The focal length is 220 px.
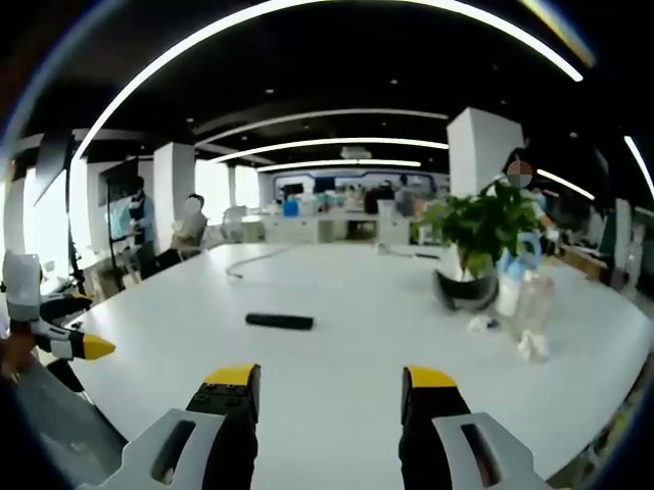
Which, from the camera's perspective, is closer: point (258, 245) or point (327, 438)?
point (327, 438)

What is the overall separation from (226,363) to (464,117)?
3.641 m

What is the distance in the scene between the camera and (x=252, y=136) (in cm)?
397.5

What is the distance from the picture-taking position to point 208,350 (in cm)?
33.6

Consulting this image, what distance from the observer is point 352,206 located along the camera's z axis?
13.036ft

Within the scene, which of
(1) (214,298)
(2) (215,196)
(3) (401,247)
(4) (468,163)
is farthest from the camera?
(2) (215,196)

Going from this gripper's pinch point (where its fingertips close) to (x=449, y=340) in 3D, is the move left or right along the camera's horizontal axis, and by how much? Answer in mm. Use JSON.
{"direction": "right", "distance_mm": 216}

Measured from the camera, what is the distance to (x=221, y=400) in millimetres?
68

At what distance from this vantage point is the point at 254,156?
4.668m

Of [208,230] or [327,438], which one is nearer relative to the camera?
[327,438]

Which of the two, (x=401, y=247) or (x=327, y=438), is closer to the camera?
(x=327, y=438)

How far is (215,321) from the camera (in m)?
0.437

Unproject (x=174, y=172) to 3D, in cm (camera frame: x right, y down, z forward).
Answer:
(-302.6, -179.4, 314.8)

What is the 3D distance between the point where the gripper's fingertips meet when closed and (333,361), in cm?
22.5

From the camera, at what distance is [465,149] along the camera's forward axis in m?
2.393

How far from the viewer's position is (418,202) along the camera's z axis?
2953mm

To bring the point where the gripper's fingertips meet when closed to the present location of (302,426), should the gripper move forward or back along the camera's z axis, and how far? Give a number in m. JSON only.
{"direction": "forward", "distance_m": 0.079}

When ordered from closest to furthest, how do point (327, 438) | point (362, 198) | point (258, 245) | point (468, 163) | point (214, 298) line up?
point (327, 438) < point (214, 298) < point (258, 245) < point (468, 163) < point (362, 198)

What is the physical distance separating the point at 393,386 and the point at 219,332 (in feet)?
1.150

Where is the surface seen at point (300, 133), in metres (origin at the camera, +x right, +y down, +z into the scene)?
(-0.613, -2.831, 4.051)

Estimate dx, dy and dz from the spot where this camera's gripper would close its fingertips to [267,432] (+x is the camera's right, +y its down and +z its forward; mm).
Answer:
(-86, 147, 66)

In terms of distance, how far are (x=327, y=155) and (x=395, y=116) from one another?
2.013m

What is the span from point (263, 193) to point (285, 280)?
4884 mm

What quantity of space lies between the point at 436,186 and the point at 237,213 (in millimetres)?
4370

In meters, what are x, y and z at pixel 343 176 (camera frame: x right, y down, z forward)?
(0.341, -2.042, 4.747)

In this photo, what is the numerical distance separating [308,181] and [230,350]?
16.180 ft

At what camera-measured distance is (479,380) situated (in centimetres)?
23.8
